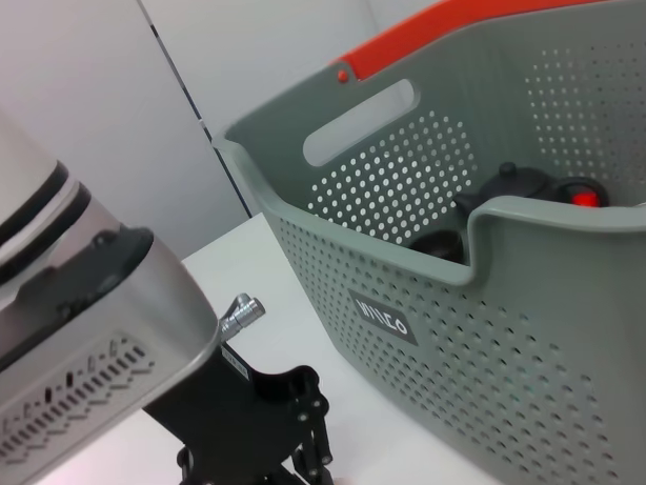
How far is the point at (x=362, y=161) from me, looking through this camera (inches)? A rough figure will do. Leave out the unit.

20

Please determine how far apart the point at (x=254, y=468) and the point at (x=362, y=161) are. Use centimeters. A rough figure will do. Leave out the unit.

28

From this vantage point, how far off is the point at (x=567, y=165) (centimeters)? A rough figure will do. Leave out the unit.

52

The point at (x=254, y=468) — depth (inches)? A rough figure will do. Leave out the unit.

11

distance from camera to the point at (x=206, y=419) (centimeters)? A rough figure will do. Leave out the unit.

27

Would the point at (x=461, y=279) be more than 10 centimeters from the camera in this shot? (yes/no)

Yes

